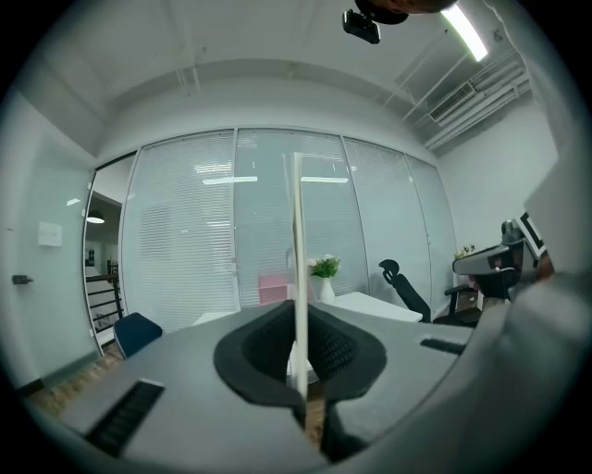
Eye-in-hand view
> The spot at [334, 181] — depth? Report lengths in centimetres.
122.7 cm
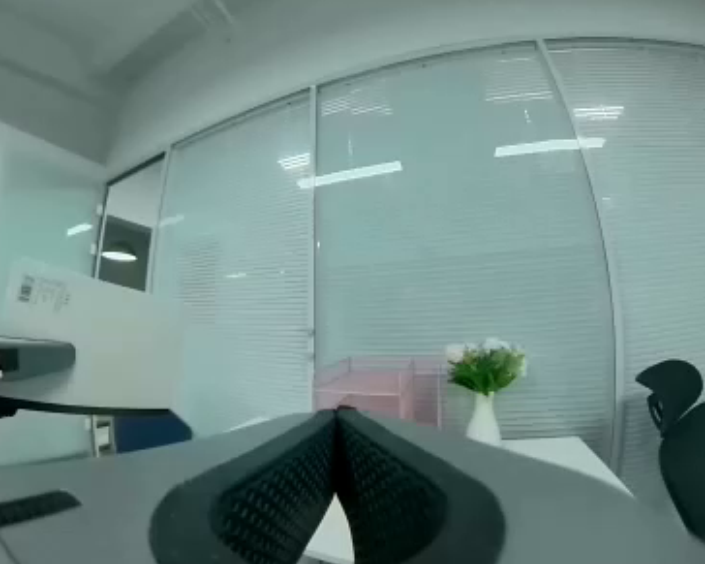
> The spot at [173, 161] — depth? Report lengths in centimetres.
168.5 cm
